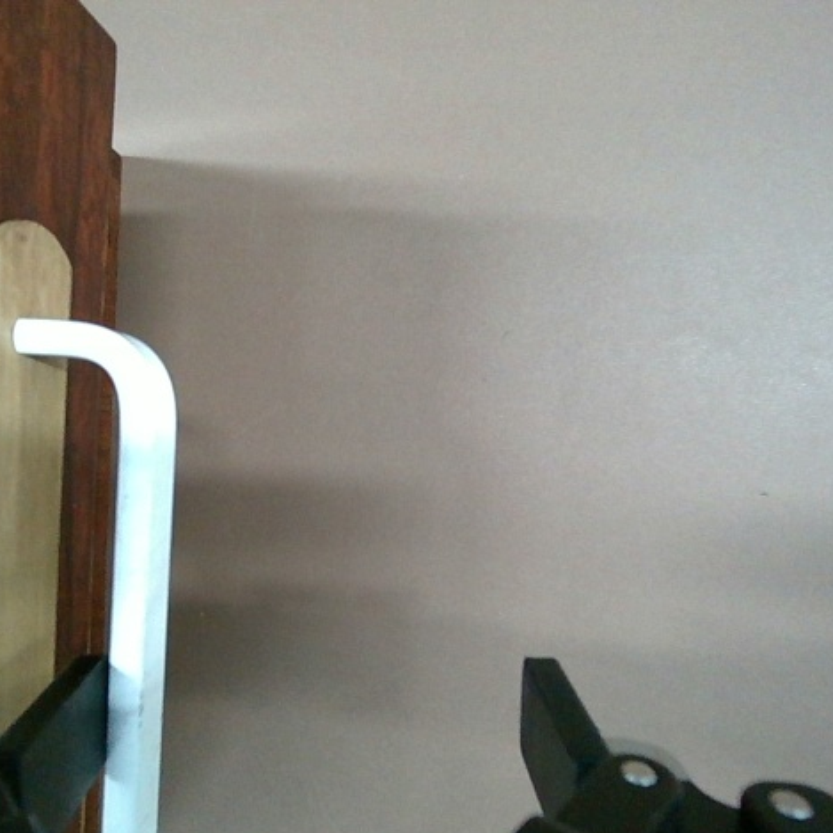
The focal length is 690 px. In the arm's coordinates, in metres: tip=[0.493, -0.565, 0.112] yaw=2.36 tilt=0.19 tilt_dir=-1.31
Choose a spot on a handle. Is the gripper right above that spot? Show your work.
Handle: pixel (146, 395)
Where the gripper would land: (386, 585)
Error right in the image ≈ -0.028 m
Error up in the image ≈ 0.071 m
Image right, in the arm's axes = (cos(yaw), sin(yaw)) = (cos(2.36), sin(2.36)) = (-0.710, 0.704)
Image up, in the arm's axes = (-sin(yaw), cos(yaw)) = (-0.704, -0.710)
Move = error right × image right + error up × image up = -0.028 × (-0.710, 0.704) + 0.071 × (-0.704, -0.710) = (-0.030, -0.070) m
New position = tip + move = (0.493, -0.565) + (-0.030, -0.070) = (0.463, -0.635) m
Distance to move = √((-0.030)² + (-0.070)²) = 0.076 m
Lined up (within 0.02 m)? 0.076 ≥ 0.02, so no
